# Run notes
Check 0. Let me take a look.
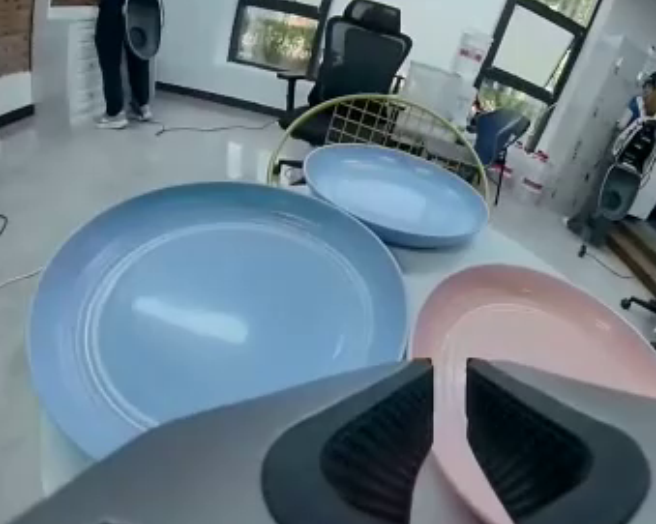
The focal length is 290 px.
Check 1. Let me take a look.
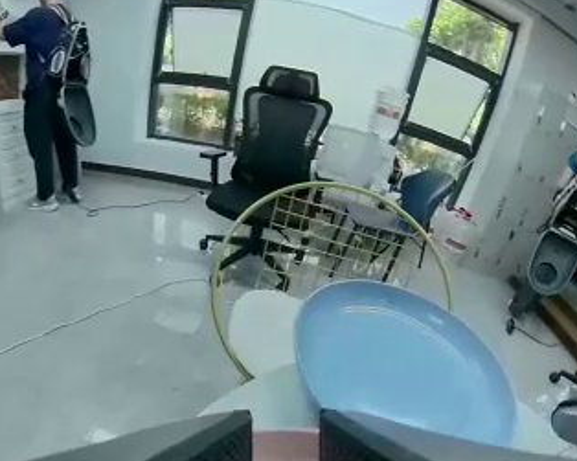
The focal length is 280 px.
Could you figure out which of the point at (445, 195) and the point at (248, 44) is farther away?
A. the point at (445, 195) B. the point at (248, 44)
B. the point at (248, 44)
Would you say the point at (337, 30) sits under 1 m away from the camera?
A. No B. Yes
A. No
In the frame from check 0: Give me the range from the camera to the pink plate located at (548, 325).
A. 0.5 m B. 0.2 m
B. 0.2 m
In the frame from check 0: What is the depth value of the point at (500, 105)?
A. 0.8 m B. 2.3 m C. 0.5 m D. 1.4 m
B. 2.3 m
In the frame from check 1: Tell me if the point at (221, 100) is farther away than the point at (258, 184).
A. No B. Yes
B. Yes
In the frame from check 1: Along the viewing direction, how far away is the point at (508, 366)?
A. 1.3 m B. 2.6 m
A. 1.3 m
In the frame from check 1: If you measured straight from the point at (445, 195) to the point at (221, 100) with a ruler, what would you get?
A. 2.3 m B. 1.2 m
A. 2.3 m
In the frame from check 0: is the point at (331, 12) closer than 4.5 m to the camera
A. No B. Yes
B. Yes
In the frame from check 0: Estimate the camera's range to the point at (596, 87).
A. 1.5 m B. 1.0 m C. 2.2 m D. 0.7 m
A. 1.5 m
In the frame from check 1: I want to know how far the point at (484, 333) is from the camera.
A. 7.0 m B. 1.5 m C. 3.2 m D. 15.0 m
B. 1.5 m
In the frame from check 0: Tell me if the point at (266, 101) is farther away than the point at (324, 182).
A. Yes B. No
A. Yes
